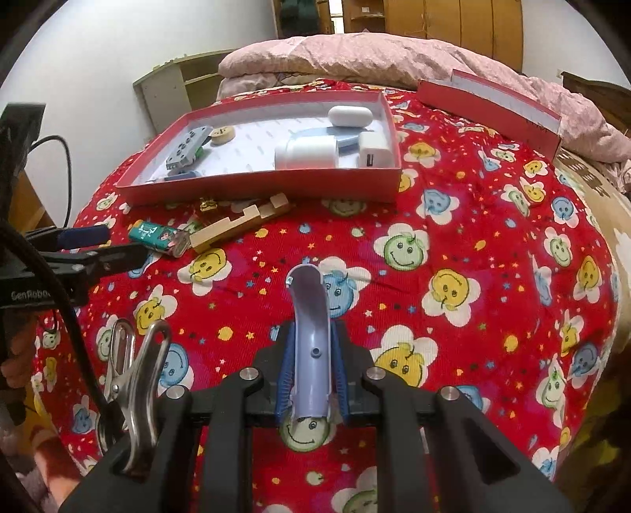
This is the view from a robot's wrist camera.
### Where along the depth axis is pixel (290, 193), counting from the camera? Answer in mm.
Approximately 174 mm.

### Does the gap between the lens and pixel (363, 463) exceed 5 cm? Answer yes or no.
Yes.

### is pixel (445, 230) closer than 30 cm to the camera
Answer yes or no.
Yes.

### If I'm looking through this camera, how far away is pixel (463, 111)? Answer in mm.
Approximately 293 mm.

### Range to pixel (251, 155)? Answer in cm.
Approximately 22.2 cm.

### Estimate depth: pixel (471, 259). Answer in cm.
Approximately 13.4 cm.

